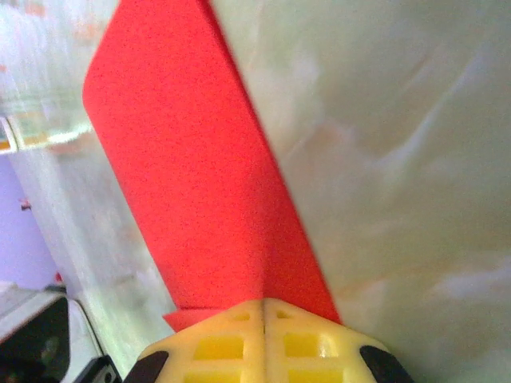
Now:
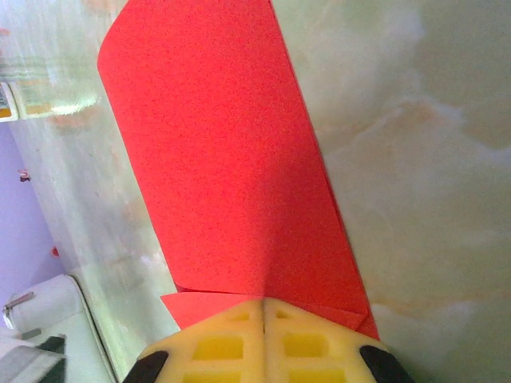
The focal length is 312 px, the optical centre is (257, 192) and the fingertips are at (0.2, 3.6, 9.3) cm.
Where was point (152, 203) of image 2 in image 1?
[143, 223]
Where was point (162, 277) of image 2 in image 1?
[162, 296]
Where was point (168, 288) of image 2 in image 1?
[168, 307]
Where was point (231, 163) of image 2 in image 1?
[212, 180]
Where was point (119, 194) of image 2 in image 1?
[113, 216]
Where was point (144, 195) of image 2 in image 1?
[135, 216]
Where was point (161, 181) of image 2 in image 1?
[150, 202]
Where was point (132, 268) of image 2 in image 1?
[133, 289]
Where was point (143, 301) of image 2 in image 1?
[145, 320]
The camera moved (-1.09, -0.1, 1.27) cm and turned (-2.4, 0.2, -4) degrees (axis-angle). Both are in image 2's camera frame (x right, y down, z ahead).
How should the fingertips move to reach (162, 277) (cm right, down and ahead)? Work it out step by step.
Same point in image 1: (162, 296)
Lens distortion: small
With the camera's turn undone = (162, 296) rotated by (2.4, -0.2, 4) degrees = (156, 275)
Parallax in x = 156 - 162 = -6 px, too small to triangulate
Depth ≈ 16.1 cm
Right of the camera = (x - centre x) × depth / focal length = (162 - 257) × 16.1 / 312 = -4.9 cm
Down from the camera = (y - centre y) × depth / focal length = (277 - 192) × 16.1 / 312 = 4.4 cm
From the fingertips = (right, down, depth) - fingertips = (-4.9, 4.4, 16.1) - (0.2, 3.6, 9.3) = (-5.1, 0.8, 6.8) cm
Between the fingers? no
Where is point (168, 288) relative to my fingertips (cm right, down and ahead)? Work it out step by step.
Same point in image 1: (168, 307)
Lens distortion: small
With the camera's turn undone = (168, 307) rotated by (2.4, -0.2, 4) degrees = (161, 286)
Parallax in x = 161 - 168 = -7 px, too small to triangulate
Depth ≈ 16.1 cm
Right of the camera = (x - centre x) × depth / focal length = (168 - 257) × 16.1 / 312 = -4.6 cm
Down from the camera = (y - centre y) × depth / focal length = (288 - 192) × 16.1 / 312 = 5.0 cm
From the fingertips = (right, down, depth) - fingertips = (-4.6, 5.0, 16.1) - (0.2, 3.6, 9.3) = (-4.8, 1.4, 6.8) cm
Between the fingers? no
